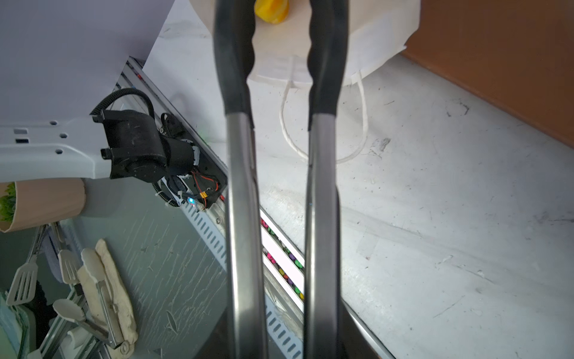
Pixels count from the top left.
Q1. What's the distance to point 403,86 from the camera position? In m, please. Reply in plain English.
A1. 0.260 m from the camera.

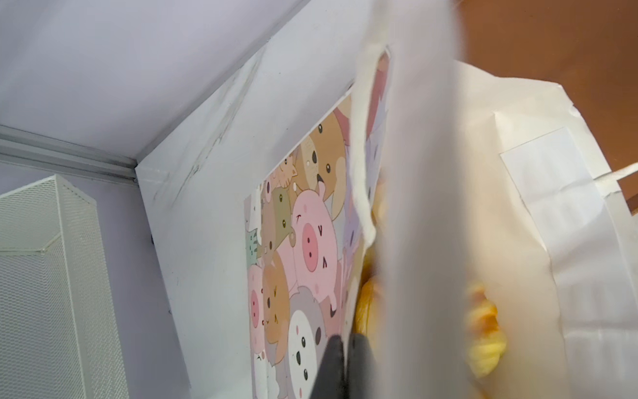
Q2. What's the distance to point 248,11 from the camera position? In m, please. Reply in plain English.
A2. 0.467 m from the camera.

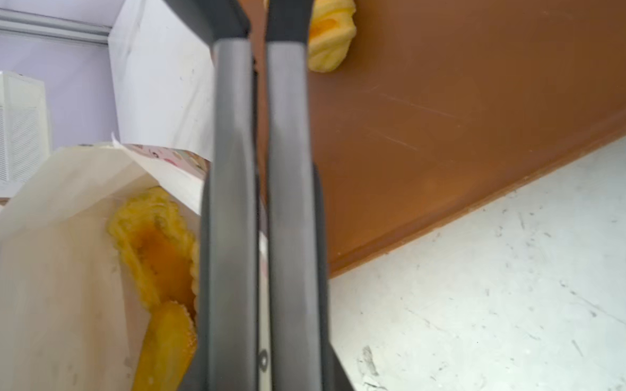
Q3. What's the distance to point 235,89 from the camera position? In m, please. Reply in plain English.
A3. 0.069 m from the camera.

